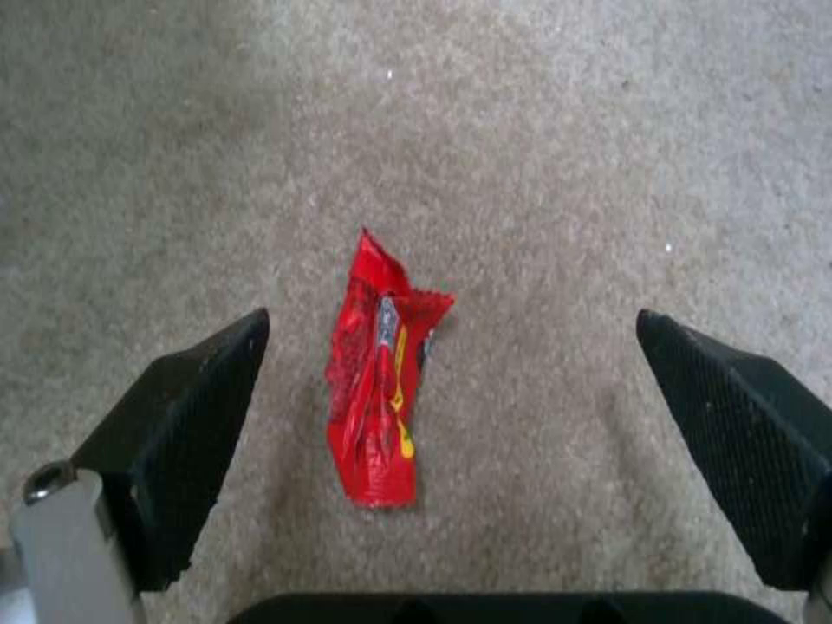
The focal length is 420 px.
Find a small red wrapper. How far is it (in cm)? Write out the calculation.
Pixel: (386, 321)
Edge pixels: (329, 361), (420, 379)
Size in the image = √((420 - 329)² + (379 - 361)²) = 93 px
Real size ≈ 3.2 cm
Depth = focal length × real size / size in the image = 420 × 3.2 / 93 = 14.5 cm
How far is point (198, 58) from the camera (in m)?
0.187
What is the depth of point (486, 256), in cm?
17.4
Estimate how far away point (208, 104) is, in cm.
17.7
